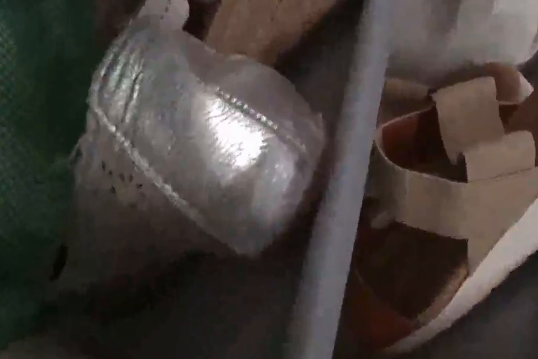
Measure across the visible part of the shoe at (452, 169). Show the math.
Physical span ≈ 10.9 cm
Edges: (406, 115), (527, 257)
Span in the image = sqrt((527 - 406)^2 + (257 - 115)^2) = 187 px
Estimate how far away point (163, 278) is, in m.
0.261
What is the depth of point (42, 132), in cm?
43.2
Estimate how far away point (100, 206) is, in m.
0.194
